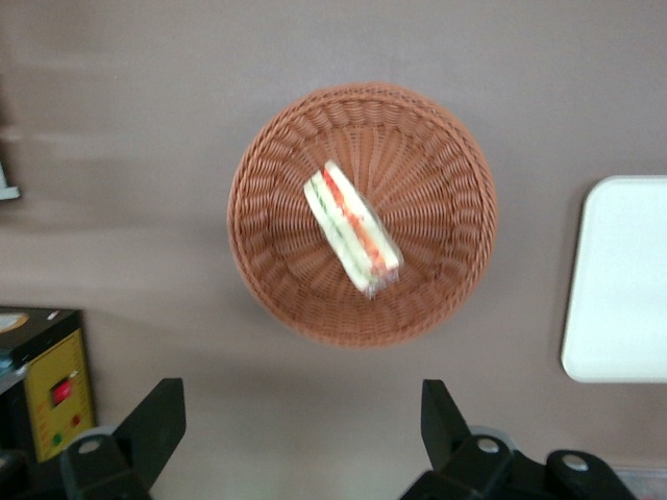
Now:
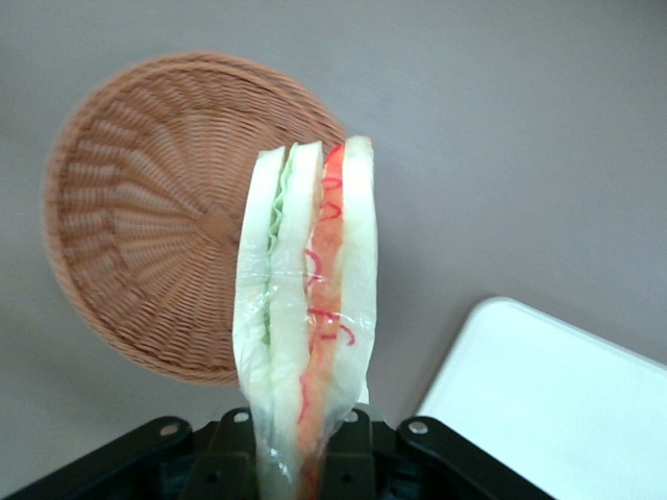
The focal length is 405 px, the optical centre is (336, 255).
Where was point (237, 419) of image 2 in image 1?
on the gripper
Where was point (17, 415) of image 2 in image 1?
[259, 425]
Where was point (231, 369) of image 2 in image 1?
[417, 323]
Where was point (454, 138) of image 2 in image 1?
[517, 70]
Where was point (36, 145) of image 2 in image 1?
[199, 220]
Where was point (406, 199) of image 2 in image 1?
[496, 136]
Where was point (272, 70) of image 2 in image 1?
[368, 83]
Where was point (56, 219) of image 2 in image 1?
[248, 265]
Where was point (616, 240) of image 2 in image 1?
out of view
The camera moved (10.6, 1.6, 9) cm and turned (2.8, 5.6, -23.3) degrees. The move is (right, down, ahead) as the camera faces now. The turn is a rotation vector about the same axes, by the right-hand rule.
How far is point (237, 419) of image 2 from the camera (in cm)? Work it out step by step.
In image 1: it moves with the camera, so can't triangulate
Estimated depth ≈ 11.5 cm
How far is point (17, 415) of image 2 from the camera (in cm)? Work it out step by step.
In image 1: (259, 425)
Lens distortion: small
With the camera's turn undone = (259, 425) rotated by (-2.8, -5.6, 23.3) degrees = (147, 399)
Disparity in x = 147 - 17 = 130 px
Pixels from centre = 147 - 336 = -189 px
Depth = (focal length · move right - pixels from centre · move ahead) / disparity = (405 · 10.6 - (-189) · 9) / 130 = (4293 - (-1701)) / 130 = 5994 / 130 = 46.1 cm
